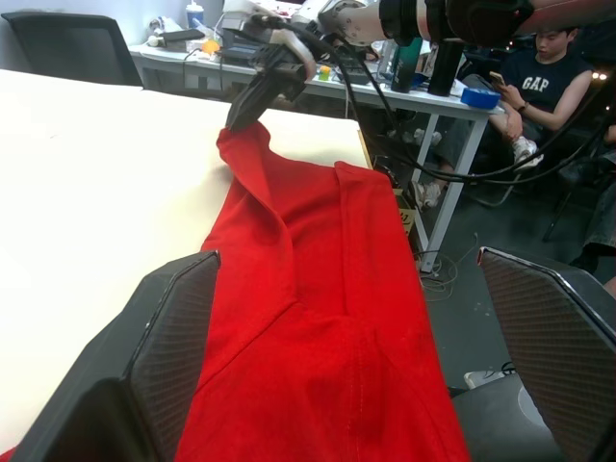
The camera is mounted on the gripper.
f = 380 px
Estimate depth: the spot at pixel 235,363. 19.0 centimeters
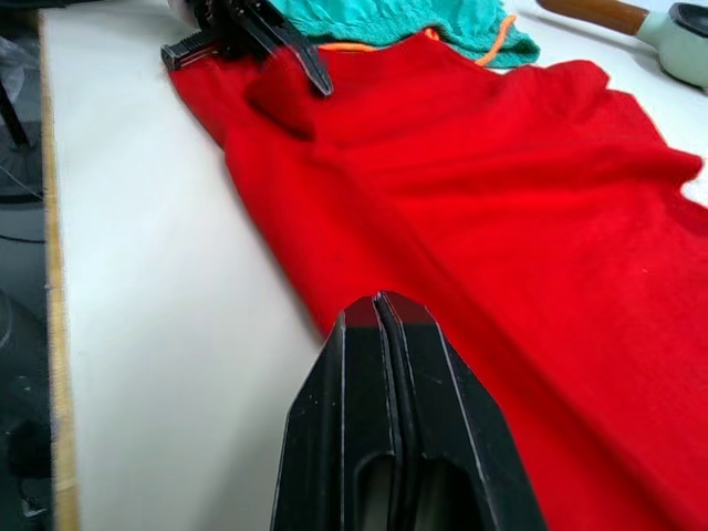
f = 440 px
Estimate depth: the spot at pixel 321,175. 22.1 centimeters
